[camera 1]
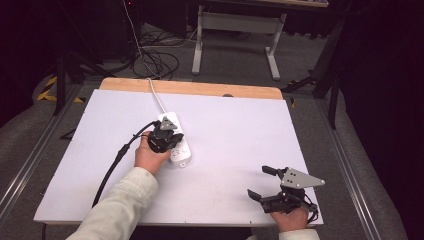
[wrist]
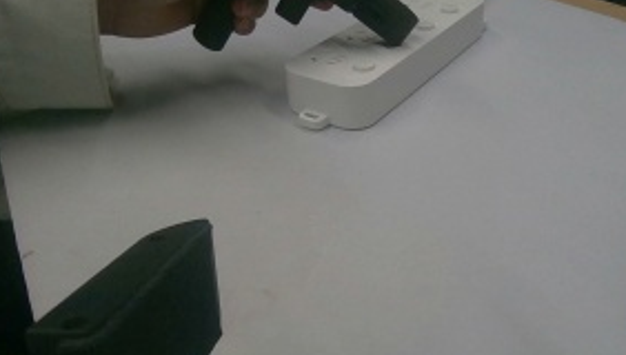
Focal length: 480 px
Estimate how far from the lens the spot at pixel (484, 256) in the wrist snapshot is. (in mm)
215
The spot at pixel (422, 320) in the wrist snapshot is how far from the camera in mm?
191
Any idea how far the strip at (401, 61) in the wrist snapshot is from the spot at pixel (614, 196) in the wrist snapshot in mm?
157
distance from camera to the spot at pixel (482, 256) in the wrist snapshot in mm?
216
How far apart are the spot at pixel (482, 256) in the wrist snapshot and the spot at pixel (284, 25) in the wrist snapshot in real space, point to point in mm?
332
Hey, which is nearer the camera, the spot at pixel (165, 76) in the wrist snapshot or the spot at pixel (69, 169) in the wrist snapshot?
spot at pixel (69, 169) in the wrist snapshot
